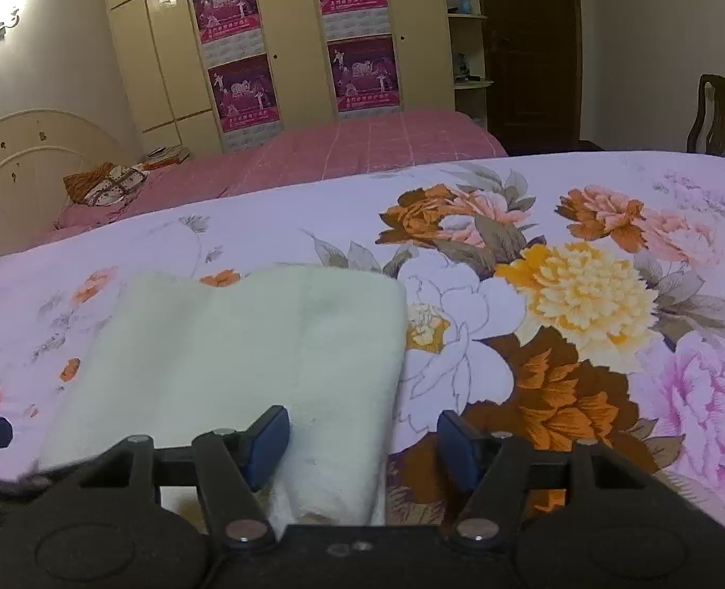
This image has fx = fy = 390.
camera range to the wardrobe near 295,46 (meters) ... 1.97
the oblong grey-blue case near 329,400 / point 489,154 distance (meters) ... not in view
point 480,47 behind point 153,227 (depth) (meters) ... 1.88
pillow visible ... YES
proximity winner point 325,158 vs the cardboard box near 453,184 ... not found
camera range to the flowered sheet near 584,282 (meters) ... 0.23
cloth visible ... YES
